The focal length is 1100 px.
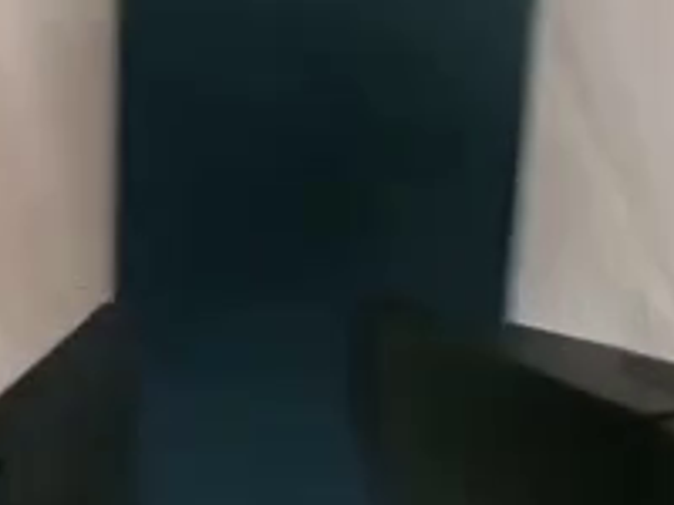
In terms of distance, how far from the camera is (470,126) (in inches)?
5.20

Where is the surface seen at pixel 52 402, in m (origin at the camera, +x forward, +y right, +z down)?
(0.081, -0.021, 0.011)

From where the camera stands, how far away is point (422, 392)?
9.7cm

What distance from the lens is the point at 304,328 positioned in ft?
0.44

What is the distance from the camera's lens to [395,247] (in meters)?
0.13

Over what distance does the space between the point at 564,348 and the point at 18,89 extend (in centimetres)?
7.8

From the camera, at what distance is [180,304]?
0.427 ft

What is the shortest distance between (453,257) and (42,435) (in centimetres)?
7.1

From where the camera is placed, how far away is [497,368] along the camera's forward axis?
0.278 feet

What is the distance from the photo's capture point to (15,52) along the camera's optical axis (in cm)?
13.2

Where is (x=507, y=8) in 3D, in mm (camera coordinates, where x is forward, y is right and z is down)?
(130, 19, -28)

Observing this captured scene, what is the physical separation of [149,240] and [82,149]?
1.8 cm

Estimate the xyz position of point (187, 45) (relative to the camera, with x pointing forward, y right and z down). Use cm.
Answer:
(12.4, -1.7, -2.4)

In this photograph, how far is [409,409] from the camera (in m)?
0.10

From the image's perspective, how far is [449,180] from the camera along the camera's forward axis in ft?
0.44
